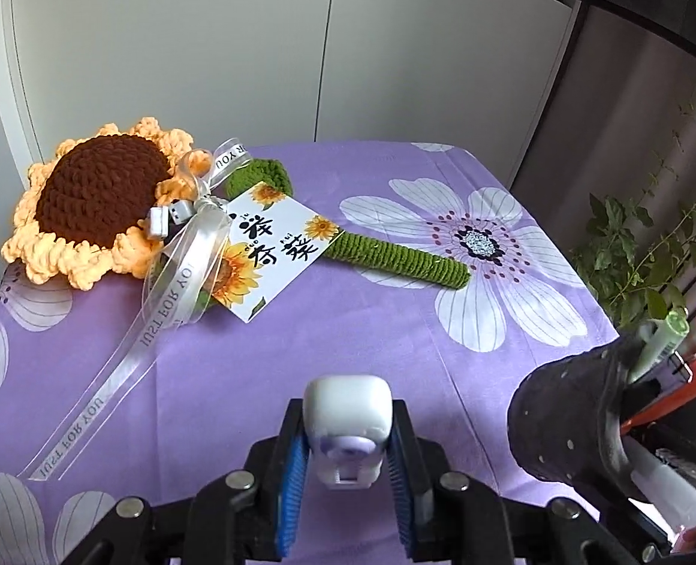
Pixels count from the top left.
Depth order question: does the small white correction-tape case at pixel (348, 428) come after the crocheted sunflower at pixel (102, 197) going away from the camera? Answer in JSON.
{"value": false}
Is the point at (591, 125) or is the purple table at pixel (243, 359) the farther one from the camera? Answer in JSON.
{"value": "point at (591, 125)"}
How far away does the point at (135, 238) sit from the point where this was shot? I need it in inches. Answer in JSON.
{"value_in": 9.8}
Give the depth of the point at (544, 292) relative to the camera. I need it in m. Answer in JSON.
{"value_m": 0.316}
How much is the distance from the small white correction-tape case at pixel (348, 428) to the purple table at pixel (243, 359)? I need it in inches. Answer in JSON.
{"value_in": 6.0}
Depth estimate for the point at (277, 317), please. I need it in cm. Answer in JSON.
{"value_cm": 25.6}
